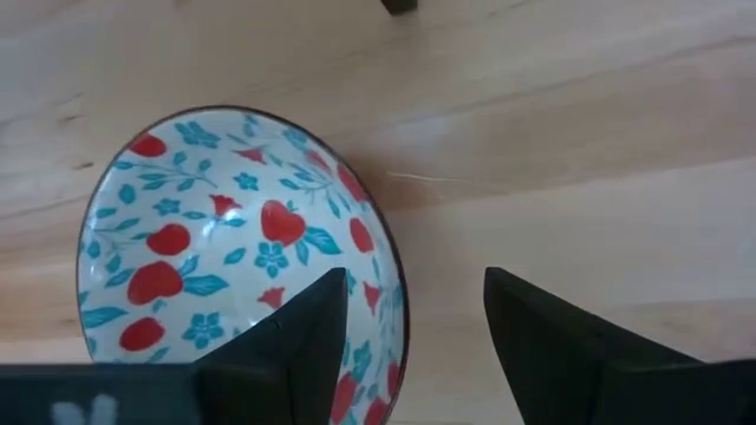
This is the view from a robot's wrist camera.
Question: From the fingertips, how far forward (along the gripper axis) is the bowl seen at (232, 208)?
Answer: about 53 mm

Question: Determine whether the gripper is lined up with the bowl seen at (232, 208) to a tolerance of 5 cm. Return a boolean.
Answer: false

